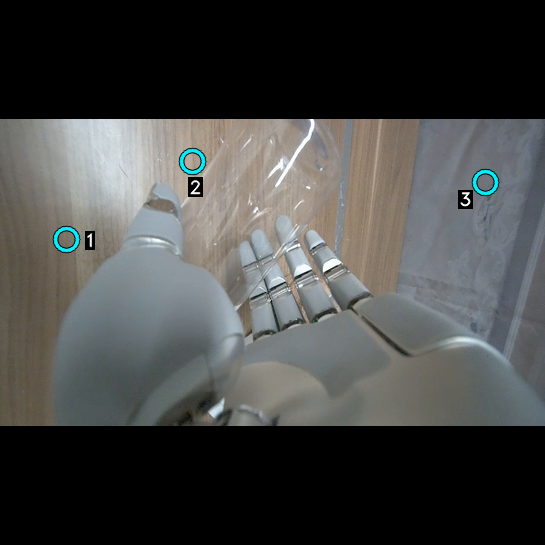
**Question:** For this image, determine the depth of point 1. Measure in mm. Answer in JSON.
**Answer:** {"value_mm": 160}

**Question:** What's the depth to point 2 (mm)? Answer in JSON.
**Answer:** {"value_mm": 202}

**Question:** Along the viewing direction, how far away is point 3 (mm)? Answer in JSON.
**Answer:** {"value_mm": 370}

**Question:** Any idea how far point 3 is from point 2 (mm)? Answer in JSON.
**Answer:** {"value_mm": 534}

